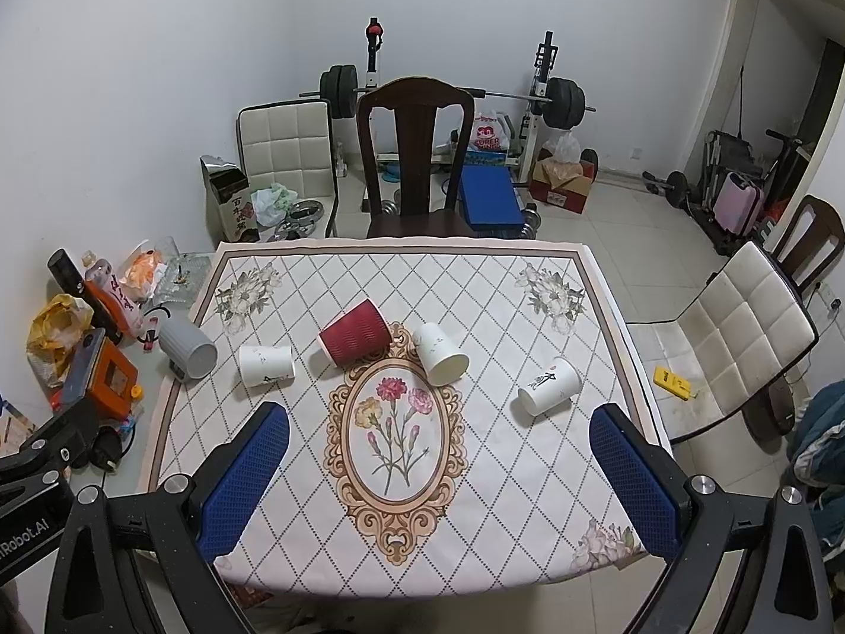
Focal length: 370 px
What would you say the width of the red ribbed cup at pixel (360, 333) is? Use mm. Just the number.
73
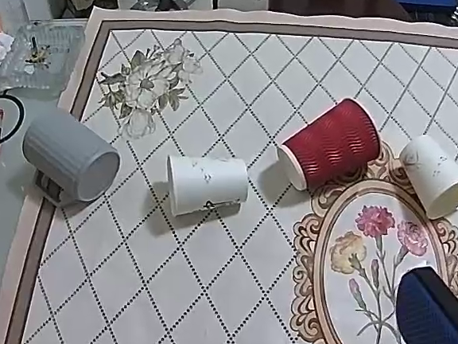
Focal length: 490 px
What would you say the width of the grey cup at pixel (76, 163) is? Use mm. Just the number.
123
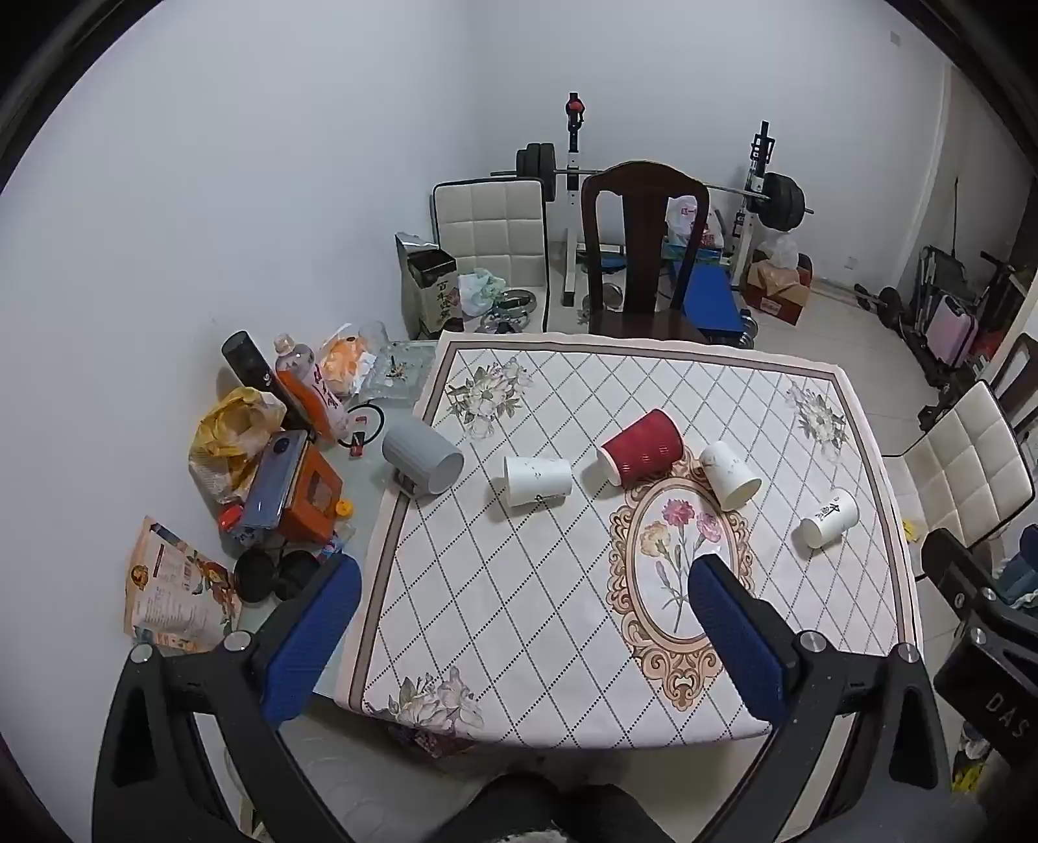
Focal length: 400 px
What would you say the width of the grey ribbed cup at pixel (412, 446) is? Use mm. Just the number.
81
